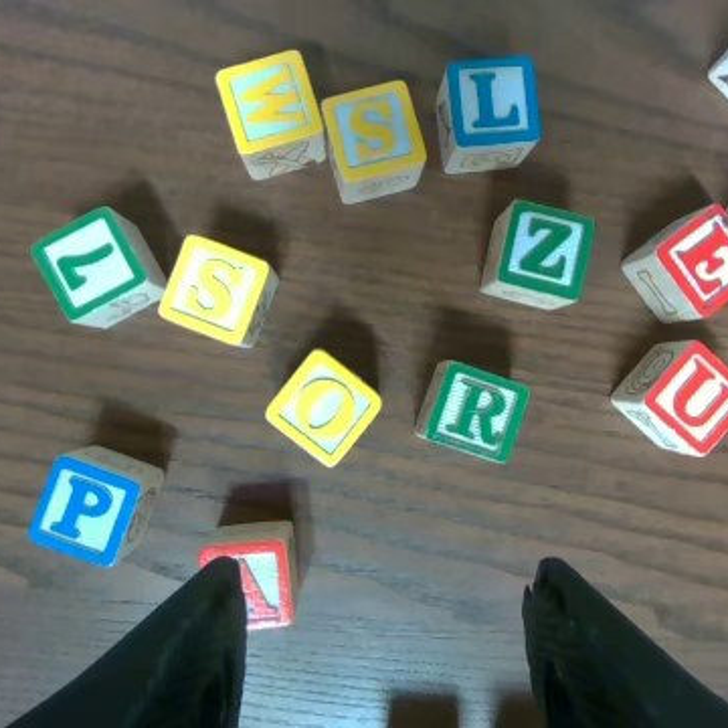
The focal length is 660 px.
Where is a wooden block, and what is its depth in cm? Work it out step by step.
Pixel: (96, 259)
Edges: (74, 223), (126, 316)
Size in the image = √((126 − 74)² + (316 − 223)²) = 107 px
True size ≈ 3.6 cm
Depth = focal length × true size / size in the image = 660 × 3.6 / 107 = 22.2 cm
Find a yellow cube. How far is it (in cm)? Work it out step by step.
Pixel: (324, 407)
Edges: (296, 443), (351, 374)
Size in the image = √((351 − 296)² + (443 − 374)²) = 88 px
True size ≈ 3.0 cm
Depth = focal length × true size / size in the image = 660 × 3.0 / 88 = 22.5 cm
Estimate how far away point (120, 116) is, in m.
0.248
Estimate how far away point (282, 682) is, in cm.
24.7
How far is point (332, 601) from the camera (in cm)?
24.8
